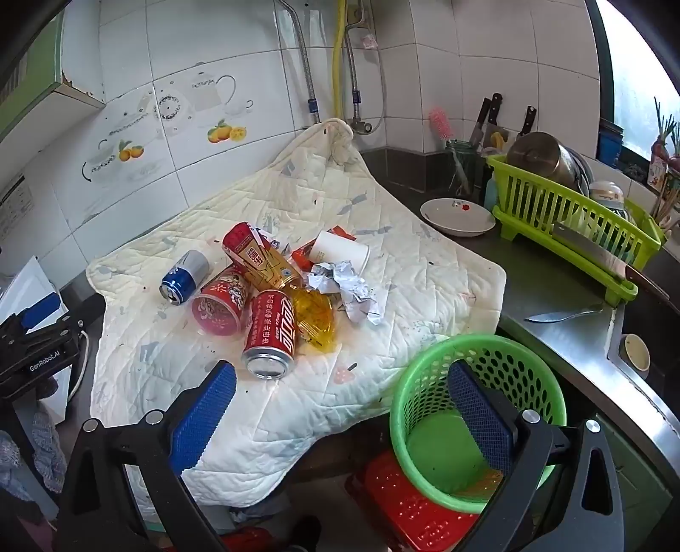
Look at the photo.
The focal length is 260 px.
- closest between the surface at x=399, y=371 and the surface at x=360, y=101: the surface at x=399, y=371
- depth at the surface at x=525, y=187: 39.9 centimeters
- the surface at x=251, y=380 compared to the surface at x=398, y=163, nearer: the surface at x=251, y=380
- the surface at x=289, y=89 z distance from camera: 52.6 centimeters
- distance camera to the surface at x=304, y=332: 35.0 centimeters
- d(the surface at x=360, y=101, the surface at x=398, y=163): 24.3 centimeters
